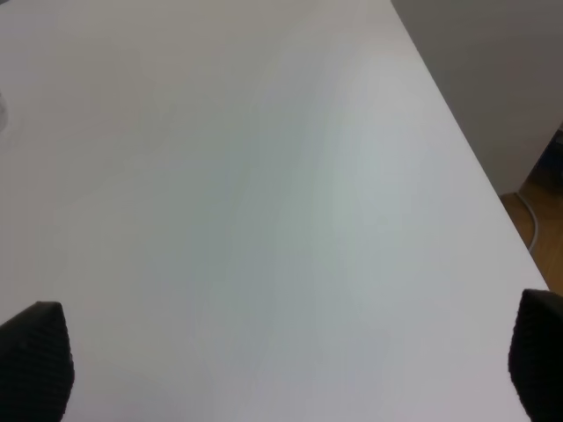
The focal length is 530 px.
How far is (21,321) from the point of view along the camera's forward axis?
0.332 feet

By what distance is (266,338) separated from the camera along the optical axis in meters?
0.35

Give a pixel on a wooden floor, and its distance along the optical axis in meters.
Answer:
[538, 207], 1.474 meters

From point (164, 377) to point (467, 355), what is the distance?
196 millimetres

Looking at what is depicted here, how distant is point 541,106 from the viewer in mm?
1031

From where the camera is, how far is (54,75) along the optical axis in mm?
513

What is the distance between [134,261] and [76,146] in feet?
0.44

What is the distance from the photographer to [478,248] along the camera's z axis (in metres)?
0.41

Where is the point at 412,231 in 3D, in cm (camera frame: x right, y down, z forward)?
(10.0, 1.6, 41.7)

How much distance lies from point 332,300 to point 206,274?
9.2 cm

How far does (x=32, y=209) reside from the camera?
1.353ft

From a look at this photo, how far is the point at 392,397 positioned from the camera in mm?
335

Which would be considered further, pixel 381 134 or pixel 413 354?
pixel 381 134

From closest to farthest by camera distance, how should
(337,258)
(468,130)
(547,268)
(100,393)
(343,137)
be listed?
1. (100,393)
2. (337,258)
3. (343,137)
4. (468,130)
5. (547,268)

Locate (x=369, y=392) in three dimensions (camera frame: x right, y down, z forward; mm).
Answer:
(53, 113, 336)

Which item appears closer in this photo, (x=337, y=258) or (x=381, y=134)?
(x=337, y=258)

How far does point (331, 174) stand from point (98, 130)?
20.6 cm

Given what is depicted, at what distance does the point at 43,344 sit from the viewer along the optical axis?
0.10 meters
